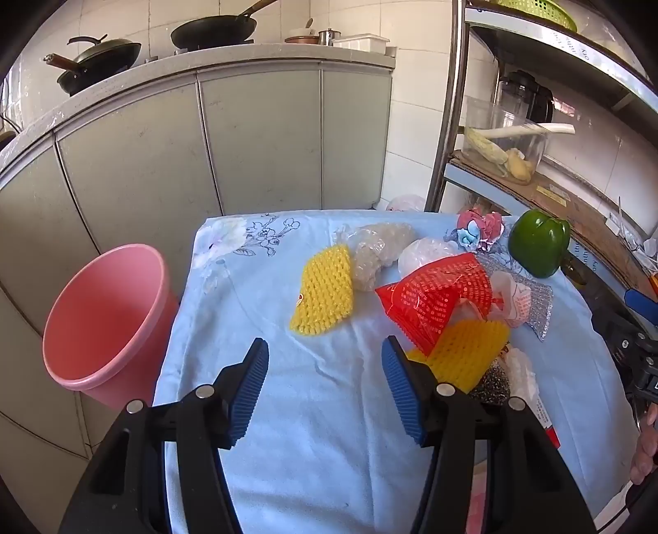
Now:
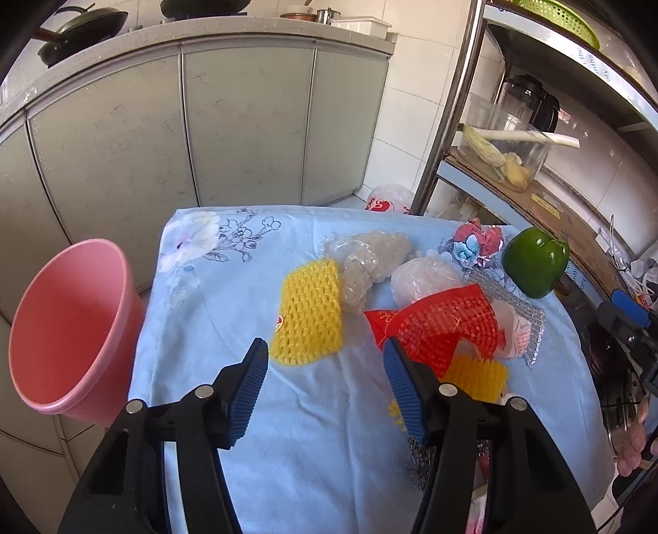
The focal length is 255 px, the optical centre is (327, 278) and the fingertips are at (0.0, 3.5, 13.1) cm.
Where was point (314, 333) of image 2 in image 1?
[330, 304]
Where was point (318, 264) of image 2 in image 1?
[332, 249]
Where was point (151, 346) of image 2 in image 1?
[186, 325]
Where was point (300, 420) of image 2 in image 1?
[317, 382]
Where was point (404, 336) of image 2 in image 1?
[406, 298]
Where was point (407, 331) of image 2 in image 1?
[408, 293]
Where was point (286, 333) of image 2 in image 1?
[306, 307]
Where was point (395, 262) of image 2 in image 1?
[399, 246]
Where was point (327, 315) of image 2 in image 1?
[342, 290]
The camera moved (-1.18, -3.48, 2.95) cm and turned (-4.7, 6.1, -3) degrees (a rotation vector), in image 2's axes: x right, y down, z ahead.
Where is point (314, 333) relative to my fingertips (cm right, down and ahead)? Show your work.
In image 1: (330, 304)
Lens distortion: small
With the camera's turn undone = (330, 304) rotated by (4.7, -6.1, 3) degrees = (302, 282)
Disparity in y = 282 - 333 = -51 px
Pixels from centre = 282 - 278 = 4 px
Depth = (focal length × move down - pixels from centre × move ahead) / disparity = (255 × (-3.48) - 4 × 2.95) / (-51) = (-887.4 - 11.8) / (-51) = -899.2 / (-51) = 17.6 cm
Right of the camera = (x - centre x) × depth / focal length = (314 - 327) × 17.6 / 255 = -0.9 cm
Down from the camera = (y - centre y) × depth / focal length = (333 - 278) × 17.6 / 255 = 3.8 cm
Offset = (right, down, depth) - fingertips = (-0.9, 3.8, 17.6) - (0.0, 3.5, 13.1) = (-0.9, 0.3, 4.5) cm
If I closed now, would that point be between the fingertips? no
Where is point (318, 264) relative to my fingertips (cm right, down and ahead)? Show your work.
In image 1: (332, 249)
Lens distortion: small
With the camera's turn undone = (332, 249) rotated by (4.7, -6.1, 3) degrees = (307, 227)
Disparity in y = 227 - 264 = -37 px
Pixels from centre = 227 - 278 = -51 px
Depth = (focal length × move down - pixels from centre × move ahead) / disparity = (255 × (-3.48) - (-51) × 2.95) / (-37) = (-887.4 - (-150.45)) / (-37) = -736.95 / (-37) = 19.9 cm
Right of the camera = (x - centre x) × depth / focal length = (318 - 327) × 19.9 / 255 = -0.7 cm
Down from the camera = (y - centre y) × depth / focal length = (264 - 278) × 19.9 / 255 = -1.1 cm
Offset = (right, down, depth) - fingertips = (-0.7, -1.1, 19.9) - (0.0, 3.5, 13.1) = (-0.7, -4.6, 6.8) cm
If I closed now, would that point be between the fingertips? no
